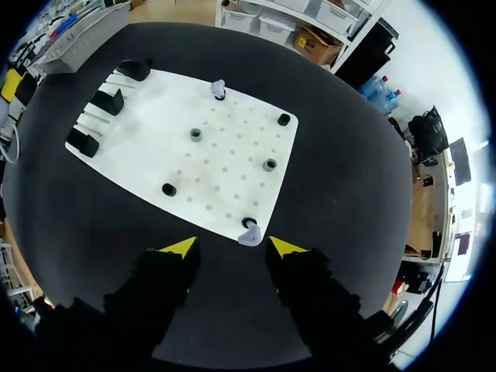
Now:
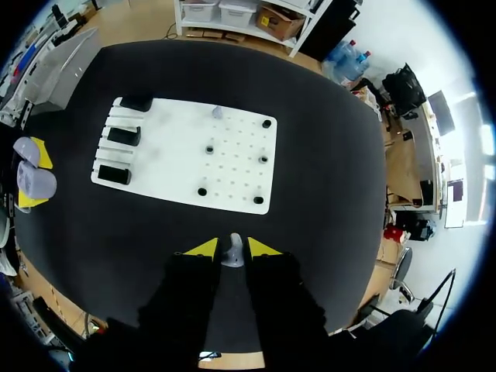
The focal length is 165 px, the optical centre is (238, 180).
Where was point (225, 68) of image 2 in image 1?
[245, 55]
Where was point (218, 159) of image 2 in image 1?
[205, 150]
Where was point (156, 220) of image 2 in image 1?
[110, 211]
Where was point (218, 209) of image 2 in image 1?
[187, 221]
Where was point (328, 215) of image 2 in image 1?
[342, 262]
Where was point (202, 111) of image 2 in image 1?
[203, 89]
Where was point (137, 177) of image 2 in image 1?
[104, 151]
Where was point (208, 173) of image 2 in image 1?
[185, 166]
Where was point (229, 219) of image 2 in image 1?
[199, 240]
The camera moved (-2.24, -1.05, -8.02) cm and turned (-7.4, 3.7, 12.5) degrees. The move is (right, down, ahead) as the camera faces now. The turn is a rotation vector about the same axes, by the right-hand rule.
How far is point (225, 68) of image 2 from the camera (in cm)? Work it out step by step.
Same point in image 1: (245, 55)
Lens distortion: too large to triangulate
Estimated depth ≈ 26.1 cm
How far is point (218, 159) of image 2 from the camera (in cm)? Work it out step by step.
Same point in image 1: (205, 150)
Lens distortion: small
Without the rotation = (205, 150) rotated by (7.4, -3.7, -12.5) degrees = (184, 136)
Shift in x = 184 − 218 = -34 px
Pixels from centre = 184 − 238 = -54 px
Depth = (focal length × move right − pixels from centre × move ahead) / shift = (165 × (-2.24) − (-54) × (-8.02)) / (-34) = (-369.6 − 433.08) / (-34) = -802.68 / (-34) = 23.6 cm
